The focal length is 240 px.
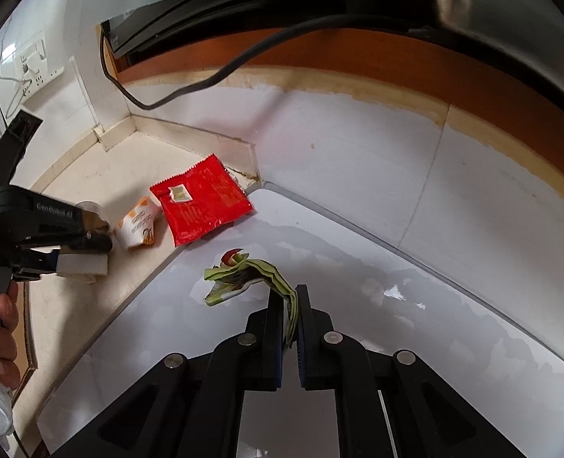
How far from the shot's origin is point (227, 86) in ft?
0.545

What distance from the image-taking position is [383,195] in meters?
0.139

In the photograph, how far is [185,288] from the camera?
6.24 inches

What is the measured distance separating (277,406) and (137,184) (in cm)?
27.0

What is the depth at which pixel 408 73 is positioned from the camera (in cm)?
7.8

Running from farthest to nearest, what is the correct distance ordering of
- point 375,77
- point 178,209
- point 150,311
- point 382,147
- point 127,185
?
point 127,185, point 178,209, point 150,311, point 382,147, point 375,77

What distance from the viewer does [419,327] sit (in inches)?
4.92

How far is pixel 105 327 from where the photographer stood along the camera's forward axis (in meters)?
0.143

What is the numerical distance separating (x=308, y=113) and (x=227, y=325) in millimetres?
144

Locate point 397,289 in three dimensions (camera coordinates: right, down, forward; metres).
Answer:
(0.077, 0.041, 0.143)

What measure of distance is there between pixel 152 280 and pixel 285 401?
0.135 m

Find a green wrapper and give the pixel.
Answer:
[245,281]

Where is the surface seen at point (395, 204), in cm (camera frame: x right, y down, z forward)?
(7.1, -1.6, 13.7)

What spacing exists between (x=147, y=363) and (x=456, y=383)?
8.13 inches

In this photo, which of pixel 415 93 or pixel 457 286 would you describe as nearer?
pixel 415 93

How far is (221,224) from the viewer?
0.614 ft

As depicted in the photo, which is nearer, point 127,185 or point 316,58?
point 316,58

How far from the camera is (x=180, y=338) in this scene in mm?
136
